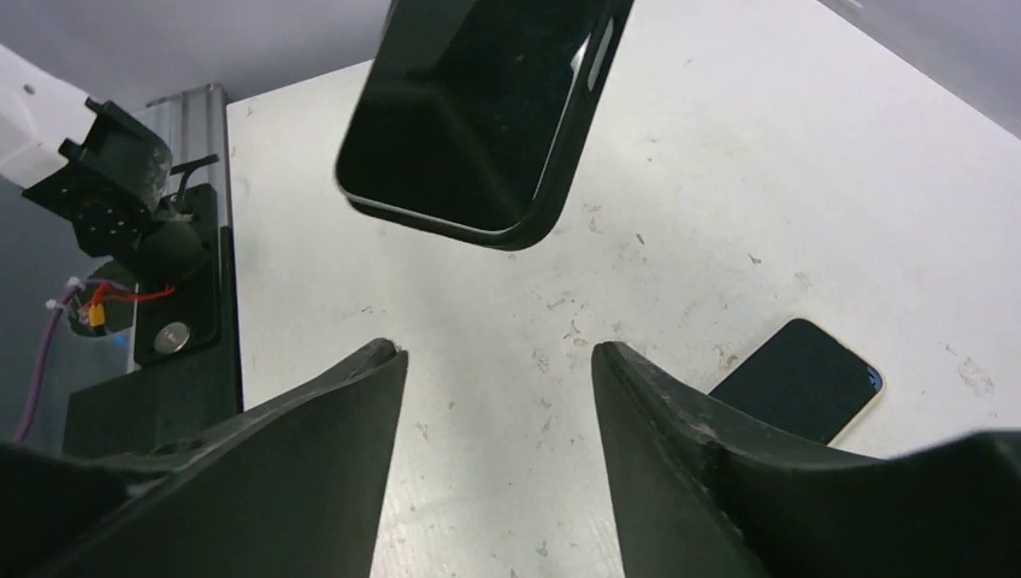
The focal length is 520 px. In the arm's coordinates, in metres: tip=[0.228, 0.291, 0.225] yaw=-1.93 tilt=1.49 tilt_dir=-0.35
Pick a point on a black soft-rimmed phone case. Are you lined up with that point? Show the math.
Black soft-rimmed phone case: at (526, 234)
Where the gripper would land if lowered vertically: (542, 519)
Error right in the picture ≈ 0.013 m (as if seen from straight overhead; perspective puts the point's pixel left of the landing spot)
Error up in the picture ≈ 0.012 m
Picture right, in the arm's axes = (cos(yaw), sin(yaw)) = (cos(-1.93), sin(-1.93)) = (-0.352, -0.936)
Picture up, in the arm's axes = (-sin(yaw), cos(yaw)) = (0.936, -0.352)
Move = error right * picture right + error up * picture up = 0.013 * (-0.352, -0.936) + 0.012 * (0.936, -0.352) = (0.007, -0.016) m
Goal = tip + move = (0.228, 0.291) + (0.007, -0.016) = (0.235, 0.275) m
Distance to move = sqrt(0.007^2 + (-0.016)^2) = 0.017 m
Lined up (within 0.02 m)? 0.017 < 0.02, so yes
